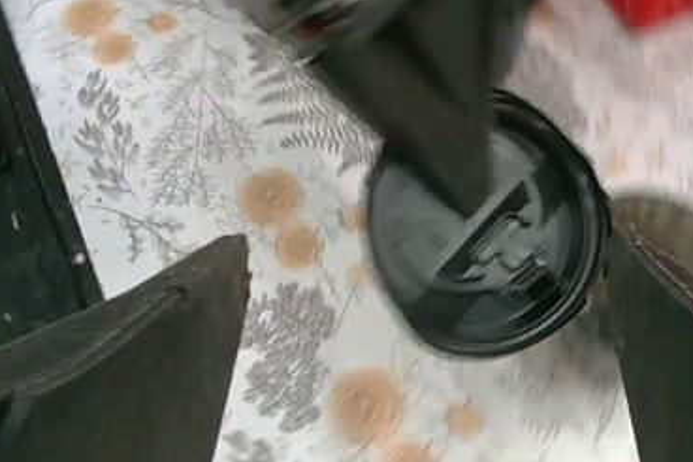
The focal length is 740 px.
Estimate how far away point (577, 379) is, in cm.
41.6
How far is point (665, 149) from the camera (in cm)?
49.3
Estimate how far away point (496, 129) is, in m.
0.270
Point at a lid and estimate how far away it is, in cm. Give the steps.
Location: (484, 283)
Edge pixels: (382, 283), (594, 177)
Size in pixels = √((594 - 382)² + (283 - 177)²) = 237 px
Physical size ≈ 8.4 cm
Depth = focal length · physical size / size in pixels = 740 · 8.4 / 237 = 26.2 cm
